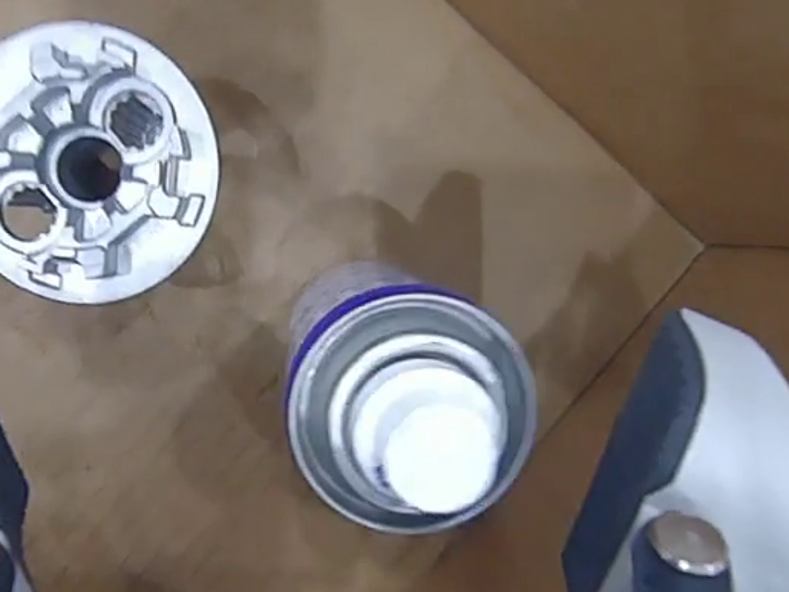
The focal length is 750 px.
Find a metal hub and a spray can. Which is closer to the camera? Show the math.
Metal hub: at (48, 129), depth ~ 15.6 cm
Spray can: at (408, 393), depth ~ 11.8 cm
Comparison: 11.8 < 15.6
Closer to the camera: spray can
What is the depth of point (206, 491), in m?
0.22
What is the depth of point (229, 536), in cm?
22.5
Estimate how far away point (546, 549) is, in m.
0.20
